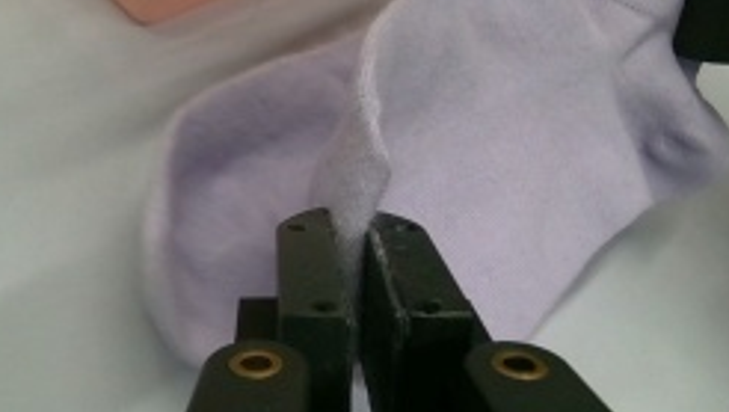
### Compare the depth of point (202, 407) and the sock at (526, 123). Which is farther?
A: the sock at (526, 123) B: point (202, 407)
A: the sock at (526, 123)

### depth of point (250, 354)
A: 0.072 meters B: 0.040 meters C: 0.022 meters
A: 0.072 meters

### point (611, 34) further than 0.093 meters from cam
A: No B: Yes
B: Yes

### i need the depth for point (117, 268)
A: 0.137 meters B: 0.271 meters
A: 0.137 meters

### What's the distance to point (526, 268) from the camera position?
A: 0.180 meters B: 0.369 meters
A: 0.180 meters

### Tell me how far it is between point (117, 268) and the sock at (526, 123).
A: 0.114 meters B: 0.194 meters
A: 0.114 meters

### Given 0.4 meters, is point (534, 72) nearer the camera than that?
A: No B: Yes
B: Yes

